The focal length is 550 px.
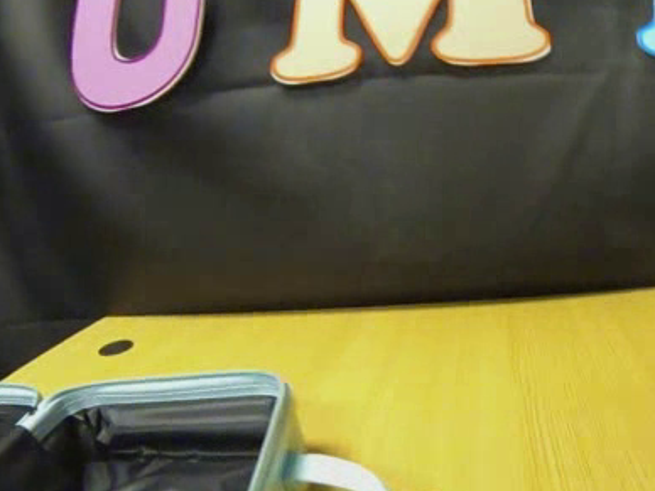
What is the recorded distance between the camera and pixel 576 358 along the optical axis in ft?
1.449

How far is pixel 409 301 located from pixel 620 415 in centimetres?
39.1

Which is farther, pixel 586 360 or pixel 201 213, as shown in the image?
pixel 201 213

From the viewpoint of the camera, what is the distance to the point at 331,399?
0.469 m

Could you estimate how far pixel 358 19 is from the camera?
2.106 feet

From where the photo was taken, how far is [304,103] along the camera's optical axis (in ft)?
2.201

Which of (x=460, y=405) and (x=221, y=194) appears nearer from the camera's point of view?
(x=460, y=405)

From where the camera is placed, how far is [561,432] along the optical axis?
33.6cm

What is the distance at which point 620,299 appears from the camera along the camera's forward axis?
56.4 cm

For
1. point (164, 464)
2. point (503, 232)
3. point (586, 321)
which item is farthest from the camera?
point (503, 232)

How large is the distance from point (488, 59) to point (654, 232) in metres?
0.333

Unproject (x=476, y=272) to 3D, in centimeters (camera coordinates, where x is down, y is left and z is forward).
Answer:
(3.9, -19.1, 67.3)

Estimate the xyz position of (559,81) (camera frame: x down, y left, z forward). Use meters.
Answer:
(-0.233, -0.264, 0.590)

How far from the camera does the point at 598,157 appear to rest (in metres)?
0.594

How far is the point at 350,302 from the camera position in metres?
0.732

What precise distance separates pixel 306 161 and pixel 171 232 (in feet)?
0.791

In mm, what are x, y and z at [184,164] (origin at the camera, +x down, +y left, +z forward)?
(-122, 209, 737)

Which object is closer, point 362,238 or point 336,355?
point 336,355

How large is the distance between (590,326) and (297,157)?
0.424 meters

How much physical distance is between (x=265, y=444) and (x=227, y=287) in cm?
50.9

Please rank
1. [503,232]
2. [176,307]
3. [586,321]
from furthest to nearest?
[176,307], [503,232], [586,321]

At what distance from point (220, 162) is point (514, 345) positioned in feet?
1.517

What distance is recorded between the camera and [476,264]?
66.9 centimetres
